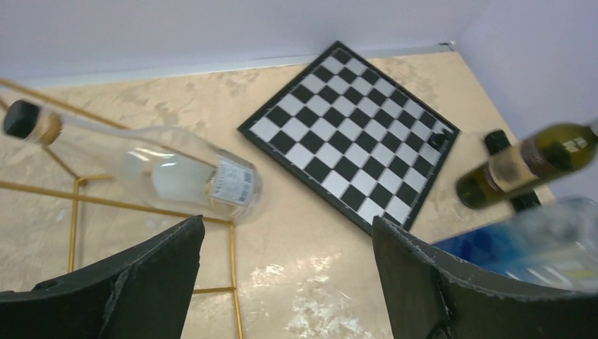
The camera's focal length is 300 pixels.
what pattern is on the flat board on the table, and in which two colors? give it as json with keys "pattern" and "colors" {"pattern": "checkered", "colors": ["black", "white"]}
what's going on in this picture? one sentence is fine a dark two-fingered gripper is over a light tabletop with a chessboard, a clear bottle lying on a gold wire rack, and a dark green bottle and a blue translucent object off to the right.
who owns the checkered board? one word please unknown
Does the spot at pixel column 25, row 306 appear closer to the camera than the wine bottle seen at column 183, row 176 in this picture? yes
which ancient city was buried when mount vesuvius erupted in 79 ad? pompeii (herculaneum was buried too)
